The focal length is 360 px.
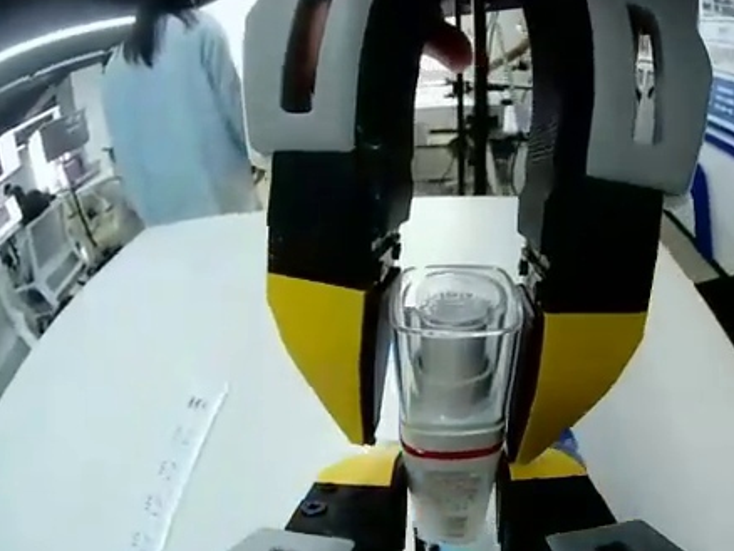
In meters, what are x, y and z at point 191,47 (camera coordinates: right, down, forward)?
(-0.535, -0.635, 0.770)

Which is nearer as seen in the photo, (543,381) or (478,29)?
(543,381)

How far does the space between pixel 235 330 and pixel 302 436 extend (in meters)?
0.190

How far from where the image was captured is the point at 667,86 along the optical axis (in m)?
0.036

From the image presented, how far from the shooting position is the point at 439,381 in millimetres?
70

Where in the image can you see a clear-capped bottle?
[454, 407]

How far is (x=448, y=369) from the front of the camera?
0.069m

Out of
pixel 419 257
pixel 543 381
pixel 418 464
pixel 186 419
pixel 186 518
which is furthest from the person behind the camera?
pixel 419 257

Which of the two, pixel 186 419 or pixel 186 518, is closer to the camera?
pixel 186 518

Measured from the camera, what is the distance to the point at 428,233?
1.774 feet

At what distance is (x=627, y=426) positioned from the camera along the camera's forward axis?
21.9 cm

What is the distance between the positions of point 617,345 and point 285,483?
0.909 ft

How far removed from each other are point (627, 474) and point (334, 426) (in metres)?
0.249

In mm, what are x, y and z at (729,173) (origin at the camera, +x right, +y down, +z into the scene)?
(1827, -594, 1059)

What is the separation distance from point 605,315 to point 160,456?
0.387 metres

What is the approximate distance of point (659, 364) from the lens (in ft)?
0.839

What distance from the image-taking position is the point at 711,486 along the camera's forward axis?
0.140 m

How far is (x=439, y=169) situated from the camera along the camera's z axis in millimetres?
2701
